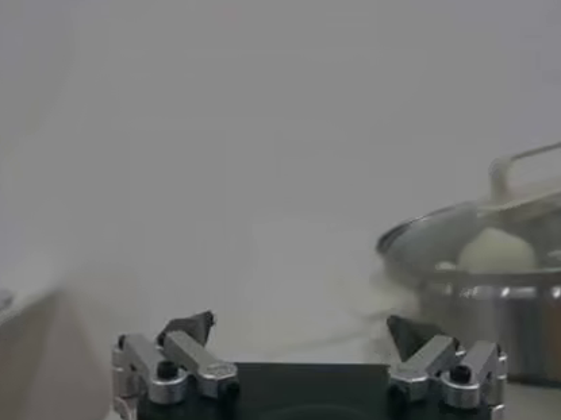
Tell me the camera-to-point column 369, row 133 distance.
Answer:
around 0.576 meters
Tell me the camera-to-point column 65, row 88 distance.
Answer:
around 0.570 meters
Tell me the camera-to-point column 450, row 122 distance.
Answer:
around 0.575 meters
